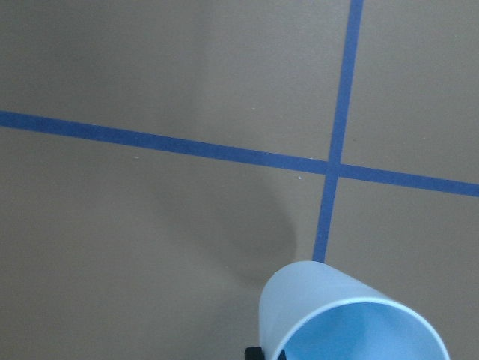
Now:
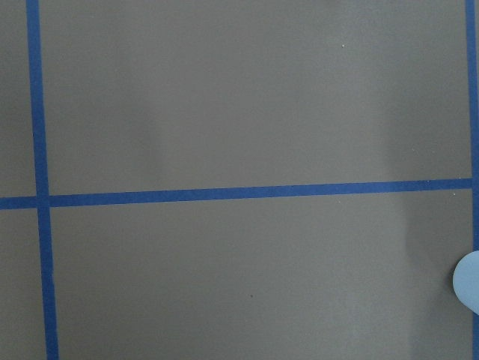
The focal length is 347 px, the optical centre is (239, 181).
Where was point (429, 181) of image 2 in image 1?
[267, 155]
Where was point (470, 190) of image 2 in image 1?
[322, 176]
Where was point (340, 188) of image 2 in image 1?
[141, 140]
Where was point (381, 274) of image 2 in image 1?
[181, 266]
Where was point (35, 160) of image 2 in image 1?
out of view
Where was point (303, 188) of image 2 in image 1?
[86, 129]
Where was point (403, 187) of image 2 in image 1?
[230, 156]
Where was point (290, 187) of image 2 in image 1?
[67, 123]
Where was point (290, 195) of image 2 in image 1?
[66, 135]
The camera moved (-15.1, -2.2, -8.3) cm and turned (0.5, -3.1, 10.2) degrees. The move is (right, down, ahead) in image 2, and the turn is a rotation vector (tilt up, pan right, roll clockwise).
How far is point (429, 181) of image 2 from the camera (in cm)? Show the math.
In image 1: (267, 155)
Lens distortion: small
With the camera's turn undone = (267, 155) rotated by (-0.5, 3.1, -10.2) degrees = (281, 152)
Parallax in x = 281 − 429 = -148 px
Pixels from centre = 281 − 239 = 42 px
Depth = (focal length × move right − pixels from centre × move ahead) ÷ parallax = (347 × (-15.1) − 42 × (-8.3)) ÷ (-148) = (-5239.7 − (-348.6)) ÷ (-148) = -4891.1 ÷ (-148) = 33.0 cm
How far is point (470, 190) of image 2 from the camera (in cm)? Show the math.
In image 1: (322, 176)
Lens distortion: small
With the camera's turn undone = (322, 176) rotated by (-0.5, 3.1, -10.2) degrees = (340, 162)
Parallax in x = 340 − 470 = -130 px
Pixels from centre = 340 − 239 = 101 px
Depth = (focal length × move right − pixels from centre × move ahead) ÷ parallax = (347 × (-15.1) − 101 × (-8.3)) ÷ (-130) = (-5239.7 − (-838.3)) ÷ (-130) = -4401.4 ÷ (-130) = 33.9 cm
